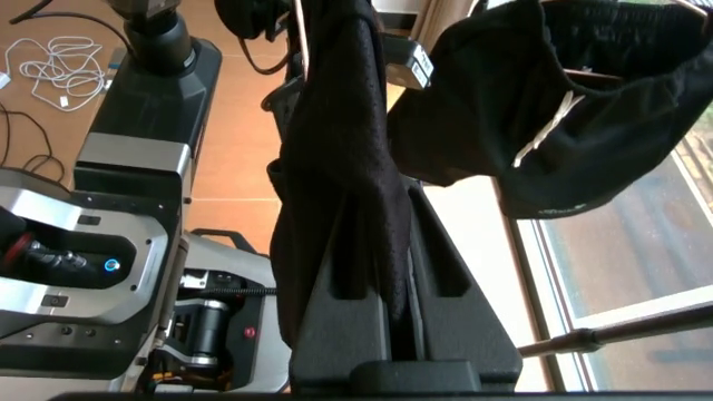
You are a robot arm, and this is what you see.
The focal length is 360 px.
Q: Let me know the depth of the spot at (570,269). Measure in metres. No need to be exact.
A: 1.34 metres, roughly.
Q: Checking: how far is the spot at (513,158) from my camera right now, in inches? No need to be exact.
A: Its depth is about 26 inches.
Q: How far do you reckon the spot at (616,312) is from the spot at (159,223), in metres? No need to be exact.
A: Close to 1.35 metres.
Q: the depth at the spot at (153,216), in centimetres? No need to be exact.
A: Roughly 49 centimetres from the viewpoint.
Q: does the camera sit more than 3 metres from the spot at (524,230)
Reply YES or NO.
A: NO
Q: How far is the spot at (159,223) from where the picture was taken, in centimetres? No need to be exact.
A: The spot at (159,223) sits about 49 centimetres away.
